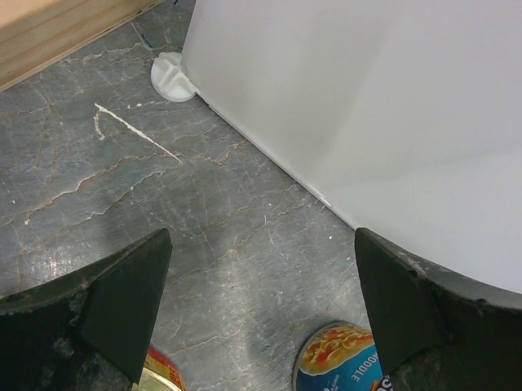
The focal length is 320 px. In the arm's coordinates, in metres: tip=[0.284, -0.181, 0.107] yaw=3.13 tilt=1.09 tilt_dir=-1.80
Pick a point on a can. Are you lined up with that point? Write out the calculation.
Can: at (338, 360)
Going straight down, the gripper lands at: (213, 240)
Error right in the picture ≈ 0.078 m
Error up in the picture ≈ -0.082 m
Picture right, in the arm's axes = (cos(yaw), sin(yaw)) = (cos(3.13), sin(3.13)) = (-1.000, 0.012)
Picture up, in the arm's axes = (-sin(yaw), cos(yaw)) = (-0.012, -1.000)
Move = error right * picture right + error up * picture up = 0.078 * (-1.000, 0.012) + (-0.082) * (-0.012, -1.000) = (-0.077, 0.083) m
New position = tip + move = (0.284, -0.181) + (-0.077, 0.083) = (0.207, -0.098) m
Length of the move = sqrt((-0.077)^2 + 0.083^2) = 0.113 m
Lined up (within 0.02 m)? 0.113 >= 0.02, so no
